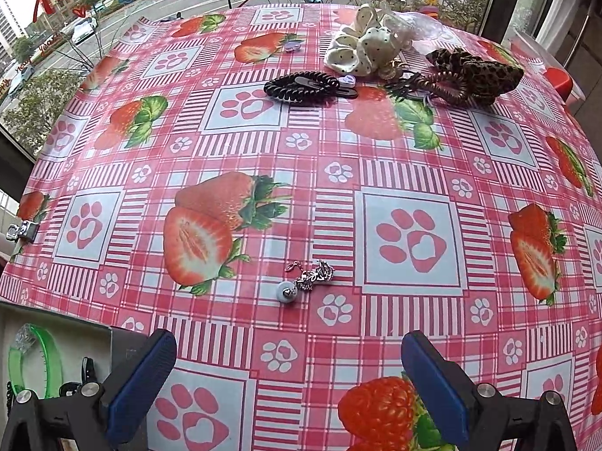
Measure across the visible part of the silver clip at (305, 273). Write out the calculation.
Actual size ≈ 3.2 cm
Edges: (277, 289), (326, 263)
Apparent size = √((326 - 277)² + (289 - 263)²) = 55 px
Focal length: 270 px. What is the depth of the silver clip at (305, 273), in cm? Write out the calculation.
Distance = focal length × actual size / apparent size = 270 × 3.2 / 55 = 15.7 cm
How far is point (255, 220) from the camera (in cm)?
17.6
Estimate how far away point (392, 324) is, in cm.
14.8
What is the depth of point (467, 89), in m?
0.200
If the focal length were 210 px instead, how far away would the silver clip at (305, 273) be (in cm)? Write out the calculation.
Distance = focal length × actual size / apparent size = 210 × 3.2 / 55 = 12.2 cm
